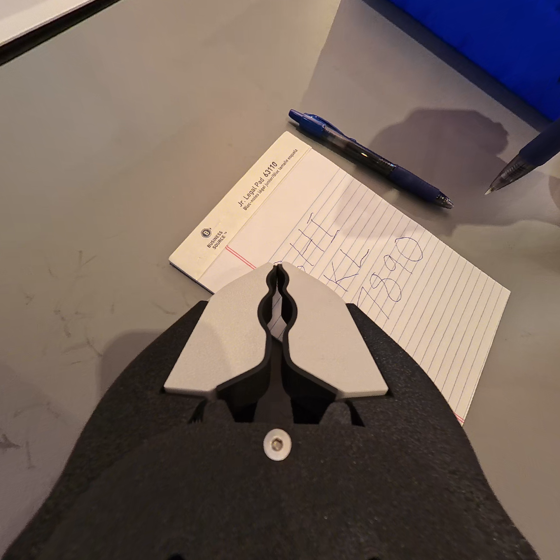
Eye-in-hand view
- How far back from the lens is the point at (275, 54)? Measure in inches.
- 7.7 in
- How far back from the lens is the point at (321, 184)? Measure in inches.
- 6.7 in
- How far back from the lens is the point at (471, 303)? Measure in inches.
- 6.6 in
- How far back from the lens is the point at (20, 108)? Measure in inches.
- 5.9 in
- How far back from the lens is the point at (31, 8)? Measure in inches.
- 6.4 in
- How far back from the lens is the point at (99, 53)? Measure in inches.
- 6.6 in
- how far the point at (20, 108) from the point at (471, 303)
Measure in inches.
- 12.9 in
